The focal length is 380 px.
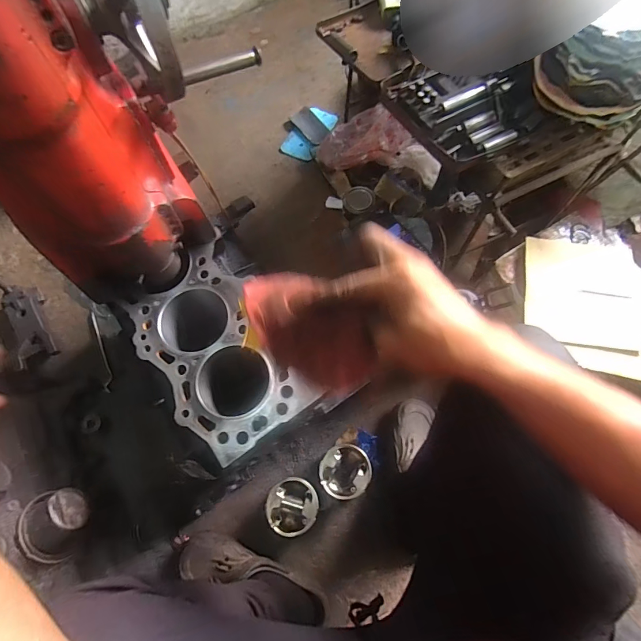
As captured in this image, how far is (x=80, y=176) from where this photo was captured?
1.081ft

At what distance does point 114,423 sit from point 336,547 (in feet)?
1.62

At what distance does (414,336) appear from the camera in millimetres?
271

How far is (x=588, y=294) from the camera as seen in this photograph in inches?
26.93

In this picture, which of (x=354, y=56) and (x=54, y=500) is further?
(x=354, y=56)

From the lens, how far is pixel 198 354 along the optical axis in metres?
0.50

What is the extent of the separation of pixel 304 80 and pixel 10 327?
1039 mm

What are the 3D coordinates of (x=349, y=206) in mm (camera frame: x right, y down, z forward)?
(60, -242, 799)

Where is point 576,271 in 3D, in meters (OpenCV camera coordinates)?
(0.475, -0.091, 0.700)

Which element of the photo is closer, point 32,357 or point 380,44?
point 380,44

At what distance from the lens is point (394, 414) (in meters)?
0.74

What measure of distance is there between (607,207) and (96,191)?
1.09 meters

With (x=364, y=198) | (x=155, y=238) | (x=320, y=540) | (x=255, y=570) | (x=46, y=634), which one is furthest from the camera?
(x=364, y=198)

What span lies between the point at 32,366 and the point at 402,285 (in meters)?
0.87

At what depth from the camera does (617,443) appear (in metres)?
0.26

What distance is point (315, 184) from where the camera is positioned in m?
0.99

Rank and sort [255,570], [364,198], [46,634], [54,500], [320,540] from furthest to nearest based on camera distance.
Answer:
1. [364,198]
2. [320,540]
3. [255,570]
4. [54,500]
5. [46,634]

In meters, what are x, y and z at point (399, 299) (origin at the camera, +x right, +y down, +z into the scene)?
(0.056, -0.015, 0.268)

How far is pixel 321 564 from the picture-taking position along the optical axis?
67.3 cm

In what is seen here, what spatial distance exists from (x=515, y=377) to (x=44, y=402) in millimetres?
798

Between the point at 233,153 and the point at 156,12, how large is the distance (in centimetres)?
78.0

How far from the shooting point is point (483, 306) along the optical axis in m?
0.58
